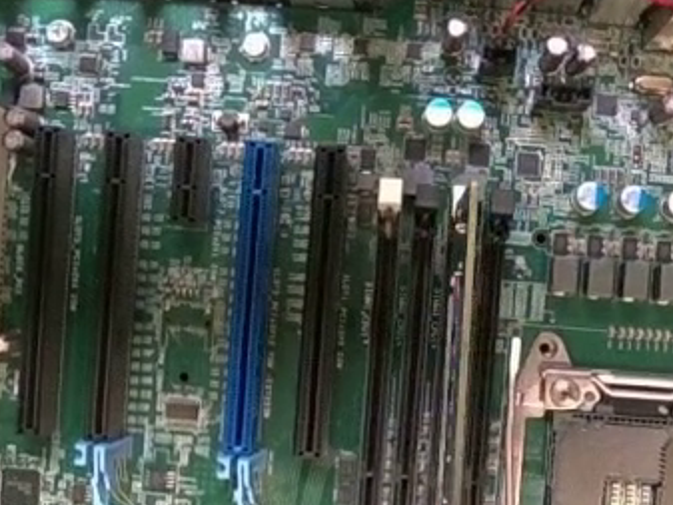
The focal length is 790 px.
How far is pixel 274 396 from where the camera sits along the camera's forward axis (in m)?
0.23

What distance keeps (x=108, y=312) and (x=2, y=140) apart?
0.189ft

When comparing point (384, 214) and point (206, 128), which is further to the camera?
point (206, 128)

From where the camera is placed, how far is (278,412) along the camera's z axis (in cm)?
23.1

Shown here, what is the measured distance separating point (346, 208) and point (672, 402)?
0.11 m

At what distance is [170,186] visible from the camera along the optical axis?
240 millimetres

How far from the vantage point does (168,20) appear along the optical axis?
245mm

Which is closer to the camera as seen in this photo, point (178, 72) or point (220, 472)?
point (220, 472)

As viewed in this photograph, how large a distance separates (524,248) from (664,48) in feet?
0.23

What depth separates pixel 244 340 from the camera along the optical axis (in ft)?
0.74

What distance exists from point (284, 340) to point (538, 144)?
94mm

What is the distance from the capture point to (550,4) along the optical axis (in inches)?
9.14

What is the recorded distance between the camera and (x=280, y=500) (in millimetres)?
229

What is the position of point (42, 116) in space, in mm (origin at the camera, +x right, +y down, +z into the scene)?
(-87, -40, 244)

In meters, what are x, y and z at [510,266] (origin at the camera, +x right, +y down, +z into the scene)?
(0.051, 0.004, 0.231)

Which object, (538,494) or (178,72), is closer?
(538,494)

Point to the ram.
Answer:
[458, 360]

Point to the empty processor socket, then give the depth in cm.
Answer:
[634,488], 22.0 cm

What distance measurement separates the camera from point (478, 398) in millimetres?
224
